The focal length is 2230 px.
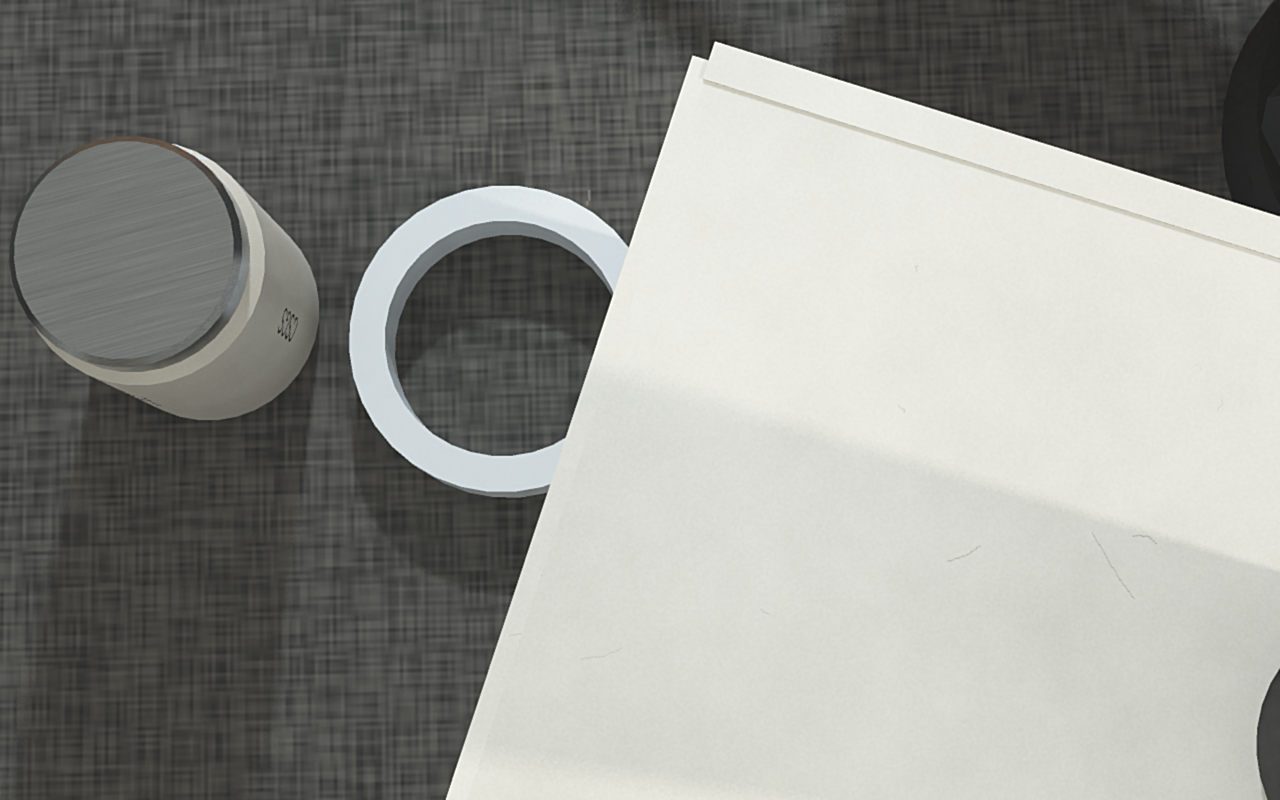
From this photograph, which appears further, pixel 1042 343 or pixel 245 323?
pixel 245 323

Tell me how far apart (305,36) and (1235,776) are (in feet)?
1.424

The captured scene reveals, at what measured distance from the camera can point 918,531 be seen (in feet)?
1.463

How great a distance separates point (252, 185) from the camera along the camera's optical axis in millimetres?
745

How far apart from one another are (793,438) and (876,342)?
26 mm

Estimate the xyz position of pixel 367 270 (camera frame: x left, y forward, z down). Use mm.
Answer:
(87, 716, -42)

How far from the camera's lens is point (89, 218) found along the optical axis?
2.050ft

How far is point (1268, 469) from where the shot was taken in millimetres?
446

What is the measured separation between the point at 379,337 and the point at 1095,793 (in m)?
0.338

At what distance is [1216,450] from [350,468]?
1.167 feet

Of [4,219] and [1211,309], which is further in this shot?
[4,219]

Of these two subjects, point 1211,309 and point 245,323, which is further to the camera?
point 245,323

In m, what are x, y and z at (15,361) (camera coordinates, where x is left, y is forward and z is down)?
(0.207, 0.740, -0.013)

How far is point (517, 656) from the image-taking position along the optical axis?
1.461 feet

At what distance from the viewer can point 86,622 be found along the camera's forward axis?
2.393 feet

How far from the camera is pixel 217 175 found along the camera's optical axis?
2.111 feet

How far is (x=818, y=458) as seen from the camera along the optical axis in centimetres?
44.8

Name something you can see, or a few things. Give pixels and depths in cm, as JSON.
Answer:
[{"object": "jar", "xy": [163, 278], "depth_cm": 62.2}]
